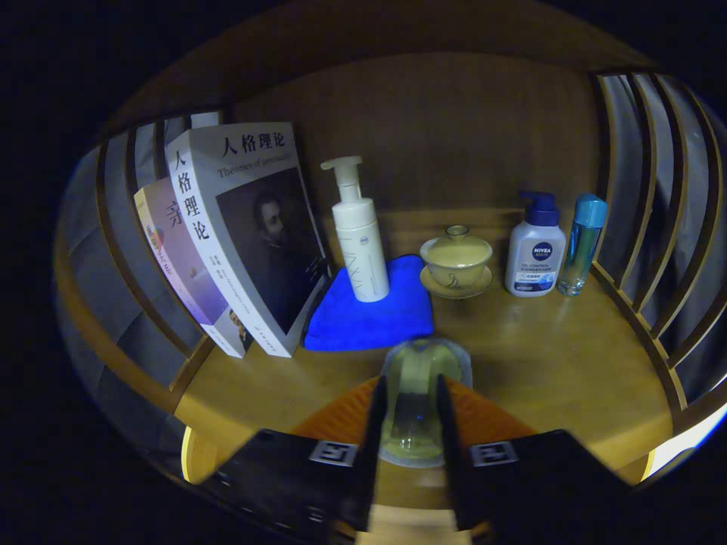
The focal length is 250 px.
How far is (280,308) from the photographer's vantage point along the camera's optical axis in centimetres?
24.1

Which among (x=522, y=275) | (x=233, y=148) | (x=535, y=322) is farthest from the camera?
(x=522, y=275)

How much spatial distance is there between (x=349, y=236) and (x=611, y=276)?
331mm

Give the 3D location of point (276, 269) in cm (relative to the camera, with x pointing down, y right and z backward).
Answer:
(-0.5, -8.9, -24.1)

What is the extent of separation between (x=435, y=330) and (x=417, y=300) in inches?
1.61

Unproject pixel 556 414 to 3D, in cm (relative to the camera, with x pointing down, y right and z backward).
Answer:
(12.7, 14.0, -11.5)

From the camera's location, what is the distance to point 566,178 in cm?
21.5

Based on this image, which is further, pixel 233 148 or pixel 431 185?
pixel 431 185

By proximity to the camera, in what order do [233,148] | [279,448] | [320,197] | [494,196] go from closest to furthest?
[279,448], [233,148], [494,196], [320,197]

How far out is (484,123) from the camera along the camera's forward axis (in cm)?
21.5

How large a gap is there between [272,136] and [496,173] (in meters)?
0.26

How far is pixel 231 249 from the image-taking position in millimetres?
183

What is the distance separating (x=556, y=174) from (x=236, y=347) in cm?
45.8

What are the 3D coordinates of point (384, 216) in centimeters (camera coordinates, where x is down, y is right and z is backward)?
(-8.5, 2.6, -32.5)

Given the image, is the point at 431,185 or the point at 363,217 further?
the point at 431,185

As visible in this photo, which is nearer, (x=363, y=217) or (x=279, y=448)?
(x=279, y=448)

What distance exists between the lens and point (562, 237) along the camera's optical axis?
188mm

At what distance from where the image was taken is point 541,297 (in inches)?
9.25

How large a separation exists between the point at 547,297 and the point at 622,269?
11.2cm

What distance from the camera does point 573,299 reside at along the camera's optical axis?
215 mm

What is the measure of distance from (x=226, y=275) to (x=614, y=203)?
1.411 ft

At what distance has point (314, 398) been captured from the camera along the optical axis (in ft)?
0.64

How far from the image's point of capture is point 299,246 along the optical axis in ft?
0.94
